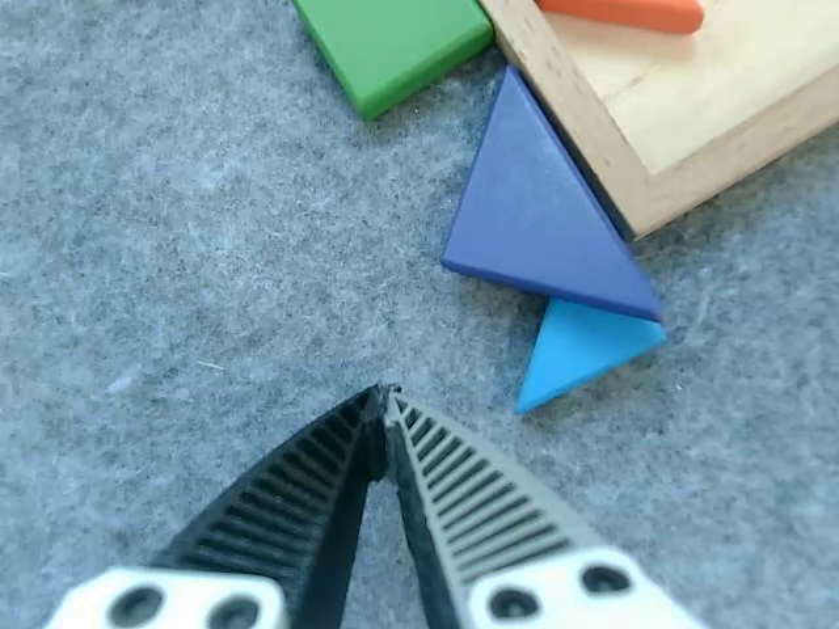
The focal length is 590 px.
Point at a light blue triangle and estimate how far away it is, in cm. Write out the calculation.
Position in the image: (577, 346)
Endpoints: (553, 298), (592, 376)
Size in the image = √((592 - 553)² + (376 - 298)²) = 87 px
Real size ≈ 1.8 cm
Depth = focal length × real size / size in the image = 590 × 1.8 / 87 = 12.2 cm
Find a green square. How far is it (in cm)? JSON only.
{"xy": [395, 39], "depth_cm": 13.4}
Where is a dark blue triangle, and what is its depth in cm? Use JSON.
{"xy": [538, 216], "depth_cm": 12.1}
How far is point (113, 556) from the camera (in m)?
0.143
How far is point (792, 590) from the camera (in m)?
0.120
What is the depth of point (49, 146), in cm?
15.6
